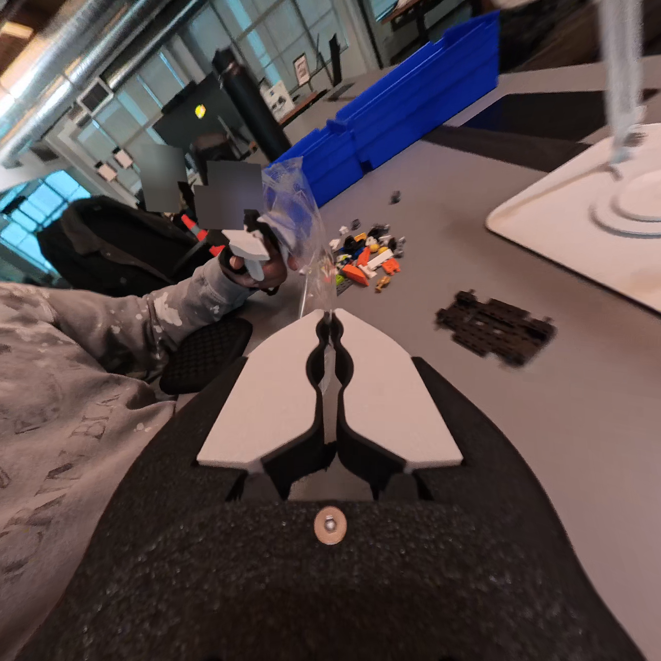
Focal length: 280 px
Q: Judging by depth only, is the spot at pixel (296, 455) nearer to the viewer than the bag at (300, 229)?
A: yes
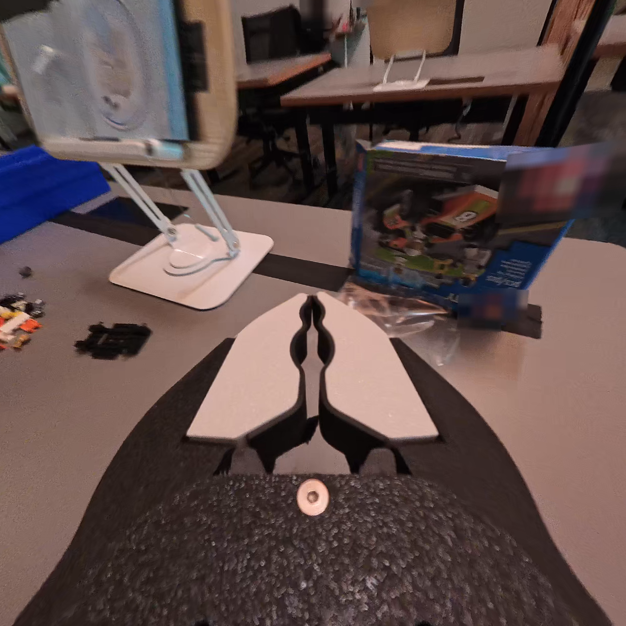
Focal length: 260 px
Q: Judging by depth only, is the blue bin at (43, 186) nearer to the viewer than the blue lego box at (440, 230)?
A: no
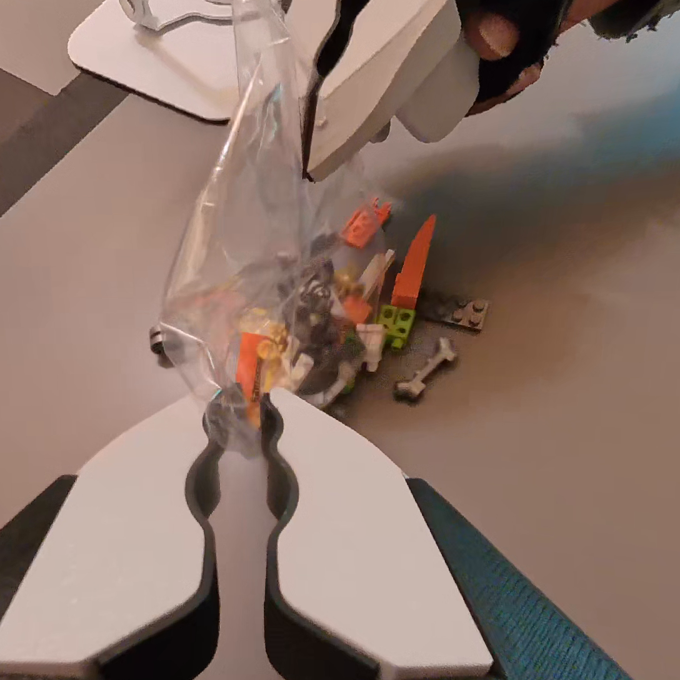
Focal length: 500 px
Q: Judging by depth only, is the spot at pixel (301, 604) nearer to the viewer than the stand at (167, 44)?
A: yes
